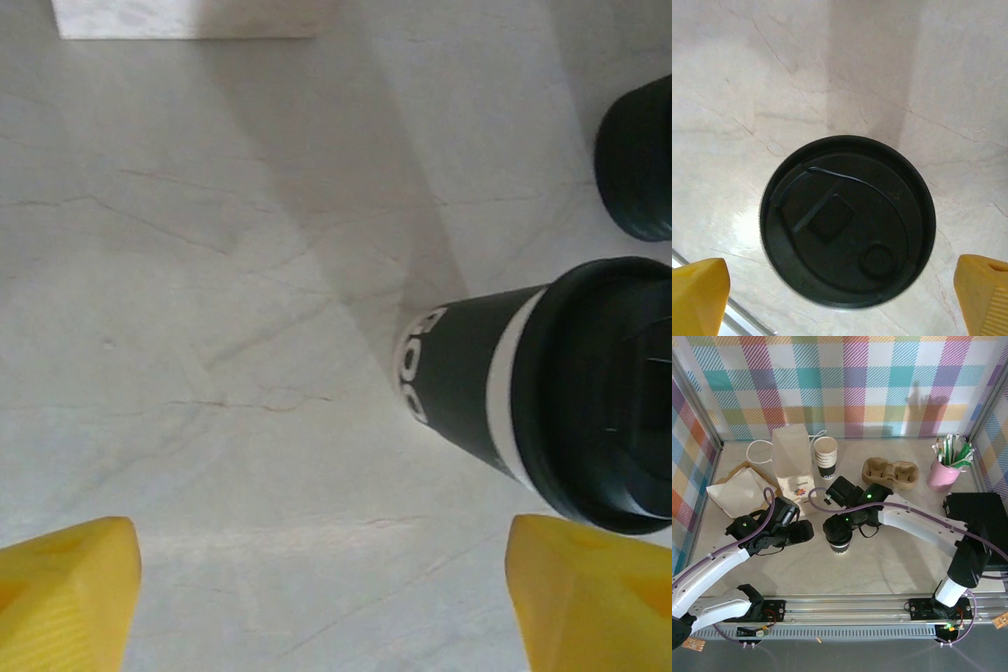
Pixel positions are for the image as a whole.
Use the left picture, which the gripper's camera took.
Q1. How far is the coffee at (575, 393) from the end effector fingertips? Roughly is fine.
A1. 10 centimeters.

